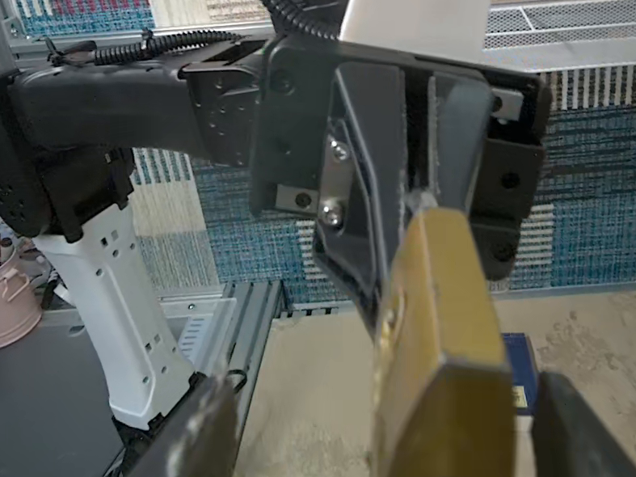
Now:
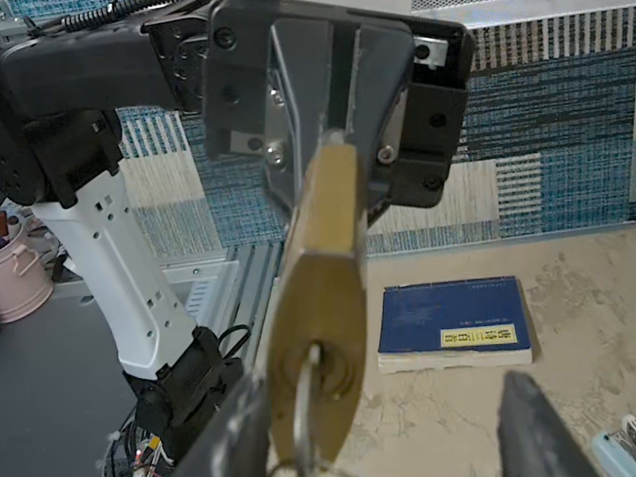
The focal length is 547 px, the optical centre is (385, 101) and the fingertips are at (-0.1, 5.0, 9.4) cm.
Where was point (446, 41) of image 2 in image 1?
[520, 93]
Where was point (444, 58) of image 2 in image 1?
[519, 112]
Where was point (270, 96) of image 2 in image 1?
[329, 148]
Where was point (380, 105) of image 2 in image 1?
[464, 163]
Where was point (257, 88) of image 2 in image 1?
[314, 139]
